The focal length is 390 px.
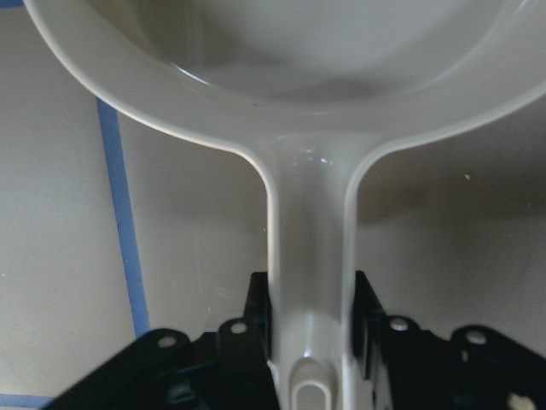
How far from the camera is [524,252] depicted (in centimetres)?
19.3

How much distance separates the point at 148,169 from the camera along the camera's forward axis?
20.4cm

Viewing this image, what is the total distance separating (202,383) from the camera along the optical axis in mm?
99

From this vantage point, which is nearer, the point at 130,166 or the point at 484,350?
the point at 484,350

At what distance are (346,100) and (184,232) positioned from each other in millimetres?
106

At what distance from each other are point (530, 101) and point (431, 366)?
96 mm

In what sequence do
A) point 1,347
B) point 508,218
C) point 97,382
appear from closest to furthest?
point 97,382 < point 508,218 < point 1,347

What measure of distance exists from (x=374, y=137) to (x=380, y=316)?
0.06 m

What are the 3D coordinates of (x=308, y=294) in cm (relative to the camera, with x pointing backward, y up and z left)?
(-14.2, -3.2, -1.1)

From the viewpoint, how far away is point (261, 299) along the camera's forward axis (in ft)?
0.44

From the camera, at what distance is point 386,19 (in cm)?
16.4

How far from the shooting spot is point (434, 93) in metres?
0.16

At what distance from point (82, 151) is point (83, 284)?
74 mm

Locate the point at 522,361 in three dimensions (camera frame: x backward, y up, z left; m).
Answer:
(-0.093, -0.037, -0.059)

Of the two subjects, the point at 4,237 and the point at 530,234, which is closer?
the point at 530,234

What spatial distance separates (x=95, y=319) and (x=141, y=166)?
9.3 cm

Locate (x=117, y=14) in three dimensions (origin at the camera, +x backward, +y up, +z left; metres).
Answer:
(-0.160, 0.077, 0.065)

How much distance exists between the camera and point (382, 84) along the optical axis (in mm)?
168

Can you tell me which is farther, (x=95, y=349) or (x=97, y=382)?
(x=95, y=349)

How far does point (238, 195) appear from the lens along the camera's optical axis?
0.20 metres

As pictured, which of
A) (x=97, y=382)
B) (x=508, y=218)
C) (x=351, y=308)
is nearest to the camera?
(x=97, y=382)

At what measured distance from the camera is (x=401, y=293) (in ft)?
0.66

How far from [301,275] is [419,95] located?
0.293 ft
